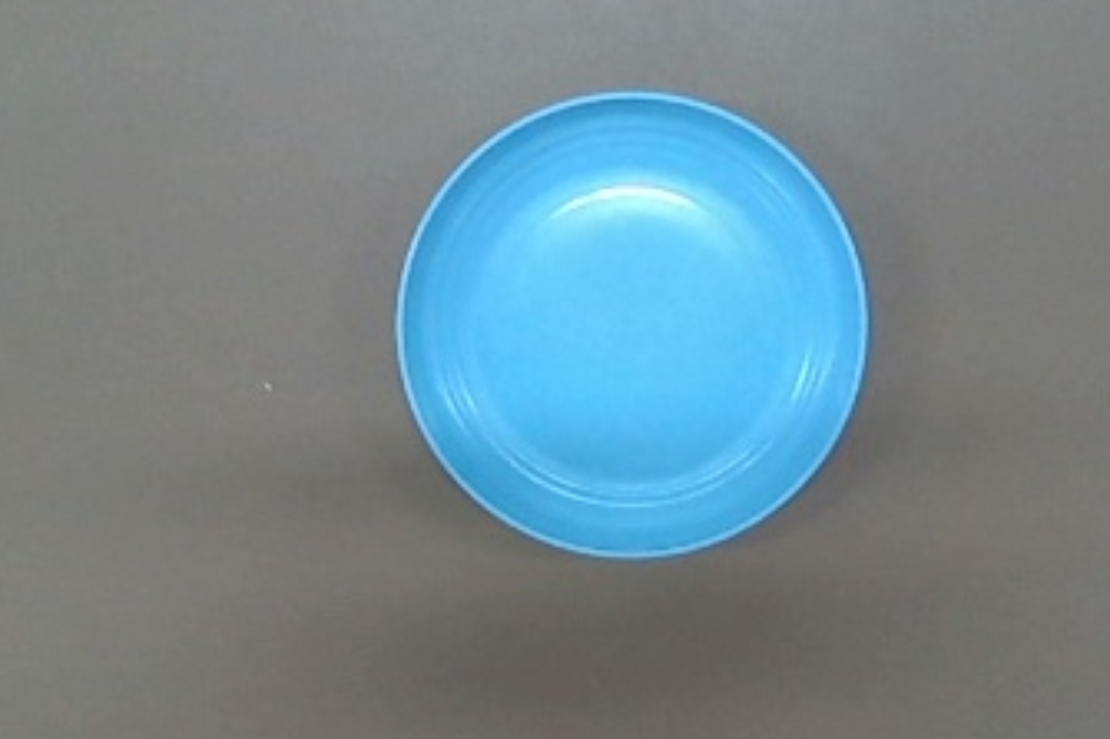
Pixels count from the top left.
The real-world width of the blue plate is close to 20 centimeters.
